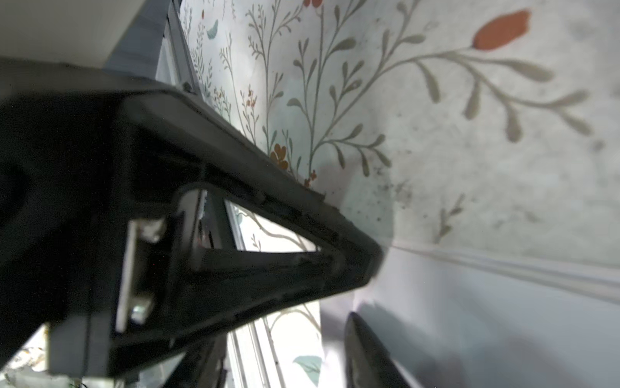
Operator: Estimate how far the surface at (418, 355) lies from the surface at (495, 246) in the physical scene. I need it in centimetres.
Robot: ~3.8 cm
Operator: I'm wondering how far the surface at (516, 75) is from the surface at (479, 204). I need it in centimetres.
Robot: ~3.0 cm
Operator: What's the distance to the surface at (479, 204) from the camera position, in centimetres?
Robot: ~7.0 cm
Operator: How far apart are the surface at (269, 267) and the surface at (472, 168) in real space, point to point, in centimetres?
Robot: ~6.6 cm
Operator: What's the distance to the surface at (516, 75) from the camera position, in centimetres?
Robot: ~6.4 cm
